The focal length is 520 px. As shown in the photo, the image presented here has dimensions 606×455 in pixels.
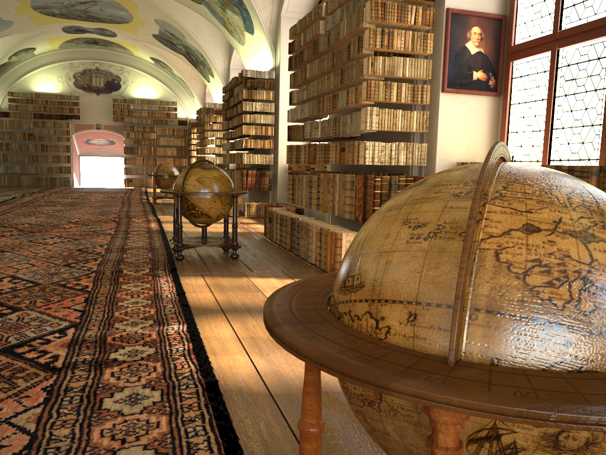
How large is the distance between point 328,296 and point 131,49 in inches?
1155

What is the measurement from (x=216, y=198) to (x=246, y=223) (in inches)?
206

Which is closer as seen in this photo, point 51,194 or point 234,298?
point 234,298

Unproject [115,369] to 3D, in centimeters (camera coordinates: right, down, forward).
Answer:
(-122, 86, 342)

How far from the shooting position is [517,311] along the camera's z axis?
104 centimetres

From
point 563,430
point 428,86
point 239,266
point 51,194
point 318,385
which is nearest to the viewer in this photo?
point 563,430

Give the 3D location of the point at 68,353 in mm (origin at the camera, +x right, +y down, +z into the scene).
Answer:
(-1642, 811, 3671)

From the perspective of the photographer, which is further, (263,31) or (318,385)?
(263,31)

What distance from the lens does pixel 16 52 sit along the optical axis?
25.7m

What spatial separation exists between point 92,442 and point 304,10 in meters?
13.1

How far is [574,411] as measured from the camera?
852mm

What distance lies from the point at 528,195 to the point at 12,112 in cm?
3070

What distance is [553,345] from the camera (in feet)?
3.36

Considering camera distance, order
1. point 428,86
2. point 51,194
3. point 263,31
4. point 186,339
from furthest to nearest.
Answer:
1. point 51,194
2. point 263,31
3. point 428,86
4. point 186,339

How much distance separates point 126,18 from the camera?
21.7 metres

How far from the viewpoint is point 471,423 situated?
1080 mm

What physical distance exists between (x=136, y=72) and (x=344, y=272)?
30797mm

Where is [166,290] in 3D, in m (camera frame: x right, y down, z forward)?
(-1.45, 0.56, 5.58)

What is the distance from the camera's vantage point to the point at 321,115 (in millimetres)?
8358

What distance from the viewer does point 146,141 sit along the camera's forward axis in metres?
29.1

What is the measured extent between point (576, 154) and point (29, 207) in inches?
571

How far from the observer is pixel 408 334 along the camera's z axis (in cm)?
114

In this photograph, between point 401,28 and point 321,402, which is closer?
point 321,402
